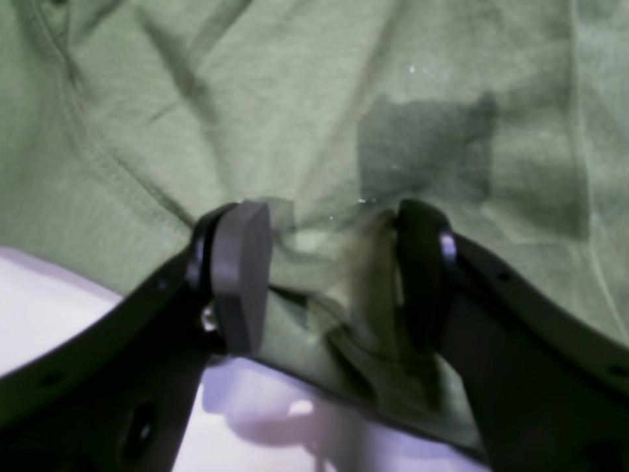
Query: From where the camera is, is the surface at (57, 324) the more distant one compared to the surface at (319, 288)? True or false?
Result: True
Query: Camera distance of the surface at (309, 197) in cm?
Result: 11.5
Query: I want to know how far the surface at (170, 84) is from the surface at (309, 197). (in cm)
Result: 6.1
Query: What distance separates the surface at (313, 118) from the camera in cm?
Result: 11.8
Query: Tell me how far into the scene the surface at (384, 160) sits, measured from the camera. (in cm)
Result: 11.4
